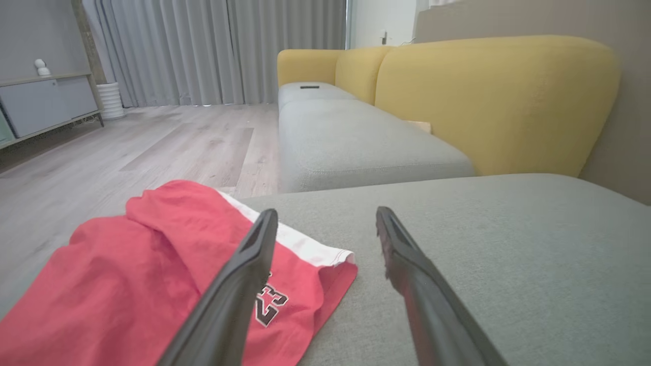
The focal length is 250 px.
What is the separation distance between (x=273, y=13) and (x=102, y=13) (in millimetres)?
2005

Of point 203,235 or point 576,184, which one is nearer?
point 203,235

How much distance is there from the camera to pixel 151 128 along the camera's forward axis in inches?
91.16

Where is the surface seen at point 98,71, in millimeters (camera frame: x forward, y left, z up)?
(2481, 2383, 1282)

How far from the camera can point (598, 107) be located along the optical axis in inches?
24.84

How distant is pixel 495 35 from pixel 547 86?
0.66m

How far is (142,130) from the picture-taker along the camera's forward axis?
2.25 metres

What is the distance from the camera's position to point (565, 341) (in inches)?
8.44

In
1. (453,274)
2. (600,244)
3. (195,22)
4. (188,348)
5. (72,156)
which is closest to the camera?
(188,348)

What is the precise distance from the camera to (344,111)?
1177mm

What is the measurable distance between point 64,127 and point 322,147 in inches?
115.86

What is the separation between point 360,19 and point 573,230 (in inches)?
120.95

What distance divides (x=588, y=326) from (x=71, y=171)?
218.1 cm

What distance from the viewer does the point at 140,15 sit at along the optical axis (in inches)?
111.95

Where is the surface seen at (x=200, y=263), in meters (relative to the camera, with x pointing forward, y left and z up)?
(0.216, 0.109, -0.061)

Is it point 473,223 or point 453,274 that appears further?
point 473,223

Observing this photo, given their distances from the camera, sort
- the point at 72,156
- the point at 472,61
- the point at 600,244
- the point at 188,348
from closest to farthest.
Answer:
the point at 188,348 → the point at 600,244 → the point at 472,61 → the point at 72,156

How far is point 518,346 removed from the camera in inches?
8.34

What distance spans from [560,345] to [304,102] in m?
1.41

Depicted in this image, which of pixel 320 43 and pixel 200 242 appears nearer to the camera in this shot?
pixel 200 242

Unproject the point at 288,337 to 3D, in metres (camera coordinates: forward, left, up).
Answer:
(0.207, 0.031, -0.121)

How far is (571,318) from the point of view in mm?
233

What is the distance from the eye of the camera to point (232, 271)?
0.249 feet
